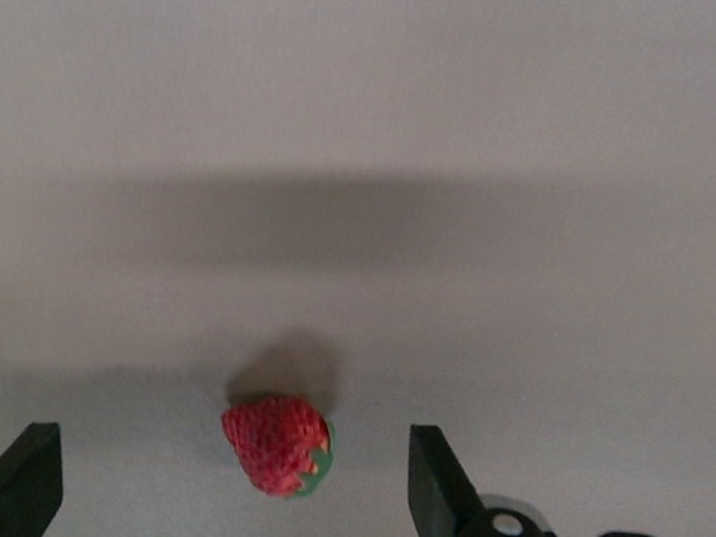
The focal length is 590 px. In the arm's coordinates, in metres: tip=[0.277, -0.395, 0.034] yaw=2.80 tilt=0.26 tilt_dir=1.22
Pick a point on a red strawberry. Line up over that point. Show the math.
Red strawberry: pixel (280, 437)
Where the gripper would land: (243, 358)
Gap right in the picture ≈ 0.012 m
Gap up in the picture ≈ -0.016 m
Picture right, in the arm's axes = (cos(yaw), sin(yaw)) = (cos(2.80), sin(2.80)) = (-0.942, 0.335)
Picture up, in the arm's axes = (-sin(yaw), cos(yaw)) = (-0.335, -0.942)
Move = gap right · picture right + gap up · picture up = 0.012 · (-0.942, 0.335) + (-0.016) · (-0.335, -0.942) = (-0.006, 0.019) m
Target = tip + move = (0.277, -0.395) + (-0.006, 0.019) = (0.271, -0.376) m
Distance to move = √((-0.006)² + 0.019²) = 0.01992 m
Lined up before moving (within 0.02 m)? 0.01992 < 0.02, so yes
